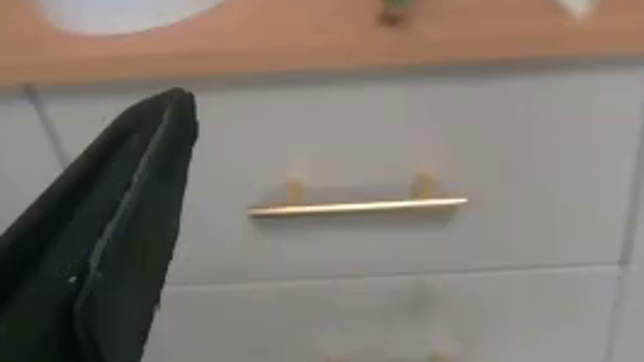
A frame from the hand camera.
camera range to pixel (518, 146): 0.522 metres
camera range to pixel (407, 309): 0.668 metres
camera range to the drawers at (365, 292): 0.655 metres
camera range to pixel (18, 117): 0.536 metres
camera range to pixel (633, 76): 0.470 metres
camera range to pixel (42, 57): 0.492 metres
